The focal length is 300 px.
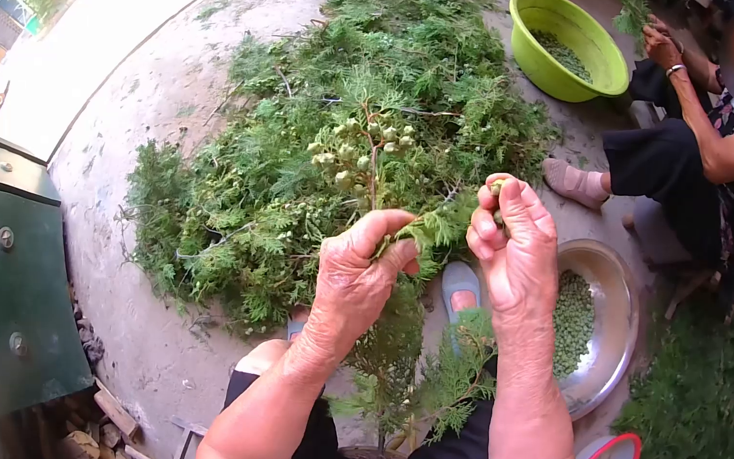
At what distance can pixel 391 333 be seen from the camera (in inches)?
16.77

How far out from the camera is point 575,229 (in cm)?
71.5

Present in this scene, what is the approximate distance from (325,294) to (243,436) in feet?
0.53

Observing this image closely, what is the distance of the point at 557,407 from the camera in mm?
195

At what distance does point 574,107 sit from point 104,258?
1.74 meters

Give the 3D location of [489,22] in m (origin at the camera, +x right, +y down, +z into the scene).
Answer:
(0.433, -0.752, 0.819)

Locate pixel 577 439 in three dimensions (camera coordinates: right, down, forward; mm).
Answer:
(697, 694, 613)

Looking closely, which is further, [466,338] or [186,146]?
[186,146]

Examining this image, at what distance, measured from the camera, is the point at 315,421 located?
14.65 inches

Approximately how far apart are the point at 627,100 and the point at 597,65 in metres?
0.17

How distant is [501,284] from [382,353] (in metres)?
0.25

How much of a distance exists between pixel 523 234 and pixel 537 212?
0.04 metres

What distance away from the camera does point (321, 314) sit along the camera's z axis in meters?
0.22

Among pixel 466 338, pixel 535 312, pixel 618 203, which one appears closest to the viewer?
pixel 535 312

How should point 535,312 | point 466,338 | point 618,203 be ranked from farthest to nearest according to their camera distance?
1. point 618,203
2. point 466,338
3. point 535,312

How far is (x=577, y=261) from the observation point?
2.176 ft

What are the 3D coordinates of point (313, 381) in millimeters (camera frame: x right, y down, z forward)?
(-46, 127, 225)

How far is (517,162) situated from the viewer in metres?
0.71

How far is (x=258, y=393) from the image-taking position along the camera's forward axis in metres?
0.22

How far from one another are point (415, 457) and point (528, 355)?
0.33 metres

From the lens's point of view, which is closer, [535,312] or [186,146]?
[535,312]

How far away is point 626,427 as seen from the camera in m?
0.59

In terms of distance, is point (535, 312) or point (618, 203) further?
point (618, 203)
